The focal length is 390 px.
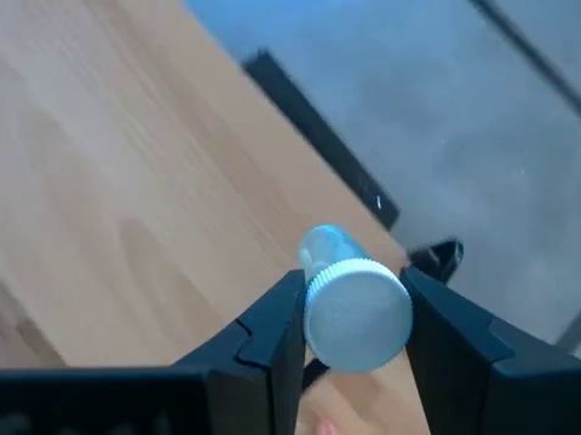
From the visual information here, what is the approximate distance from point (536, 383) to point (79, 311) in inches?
9.57

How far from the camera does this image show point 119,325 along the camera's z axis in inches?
9.18

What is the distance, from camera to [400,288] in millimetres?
89

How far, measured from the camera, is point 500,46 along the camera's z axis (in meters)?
1.46

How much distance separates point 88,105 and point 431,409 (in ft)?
0.87

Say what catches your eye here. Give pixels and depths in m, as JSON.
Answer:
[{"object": "pale bottle", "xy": [351, 303], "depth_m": 0.090}]

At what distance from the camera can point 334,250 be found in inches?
4.63

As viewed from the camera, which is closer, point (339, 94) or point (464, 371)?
point (464, 371)

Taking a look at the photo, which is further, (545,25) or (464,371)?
(545,25)

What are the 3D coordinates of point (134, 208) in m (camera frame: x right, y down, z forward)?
(-0.096, -0.006, 0.251)

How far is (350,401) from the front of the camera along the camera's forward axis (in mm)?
378

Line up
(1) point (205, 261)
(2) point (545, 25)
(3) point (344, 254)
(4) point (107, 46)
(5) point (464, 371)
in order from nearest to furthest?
(5) point (464, 371), (3) point (344, 254), (1) point (205, 261), (4) point (107, 46), (2) point (545, 25)

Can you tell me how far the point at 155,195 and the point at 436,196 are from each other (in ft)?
3.90

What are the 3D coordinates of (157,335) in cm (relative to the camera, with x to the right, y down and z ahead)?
(-7.7, 6.9, 23.4)

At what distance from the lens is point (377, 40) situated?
1.39 m

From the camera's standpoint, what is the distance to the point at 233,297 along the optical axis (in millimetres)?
246

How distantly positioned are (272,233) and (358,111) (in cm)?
115.4

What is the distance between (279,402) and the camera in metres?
0.07
